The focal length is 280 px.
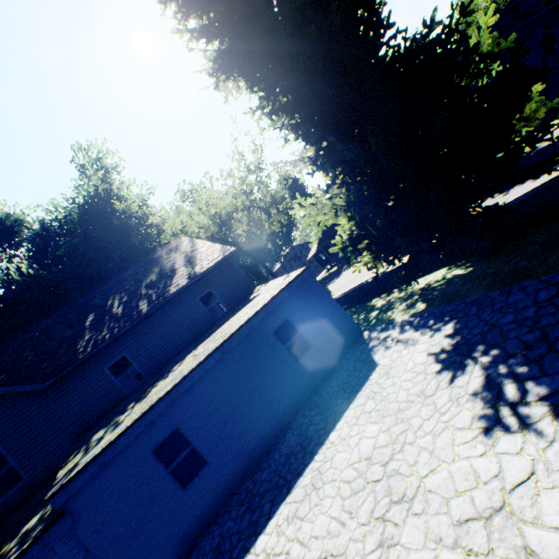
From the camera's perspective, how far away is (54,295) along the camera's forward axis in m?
20.8

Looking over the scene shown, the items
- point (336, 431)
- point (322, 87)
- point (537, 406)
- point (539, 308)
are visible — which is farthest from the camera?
point (322, 87)

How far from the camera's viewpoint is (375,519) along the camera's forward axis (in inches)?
163

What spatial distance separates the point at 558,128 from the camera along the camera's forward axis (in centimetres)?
1498

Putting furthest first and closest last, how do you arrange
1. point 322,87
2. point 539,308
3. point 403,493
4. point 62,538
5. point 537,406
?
1. point 62,538
2. point 322,87
3. point 539,308
4. point 403,493
5. point 537,406

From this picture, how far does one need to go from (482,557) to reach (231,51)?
489 inches

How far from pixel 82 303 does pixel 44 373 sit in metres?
5.67

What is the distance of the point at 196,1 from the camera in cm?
850

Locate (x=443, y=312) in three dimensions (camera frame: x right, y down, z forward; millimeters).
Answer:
(4532, 906, 7734)

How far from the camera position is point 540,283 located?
5.76 meters

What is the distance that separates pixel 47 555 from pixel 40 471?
8.96ft

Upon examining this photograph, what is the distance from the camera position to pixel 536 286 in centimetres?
577

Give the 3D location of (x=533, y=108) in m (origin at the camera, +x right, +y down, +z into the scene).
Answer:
(6.77, -4.56, 7.46)

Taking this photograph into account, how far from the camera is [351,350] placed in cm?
1044

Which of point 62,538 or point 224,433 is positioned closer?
point 224,433

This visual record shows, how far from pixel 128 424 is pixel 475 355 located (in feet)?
28.8

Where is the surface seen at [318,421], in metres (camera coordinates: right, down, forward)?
(1.09, 3.98, 7.84)

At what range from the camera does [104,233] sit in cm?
2333

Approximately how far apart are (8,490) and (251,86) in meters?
17.2

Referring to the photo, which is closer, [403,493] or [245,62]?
[403,493]

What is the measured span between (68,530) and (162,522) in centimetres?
613

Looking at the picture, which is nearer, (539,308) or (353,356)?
(539,308)

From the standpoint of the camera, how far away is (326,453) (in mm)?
6336
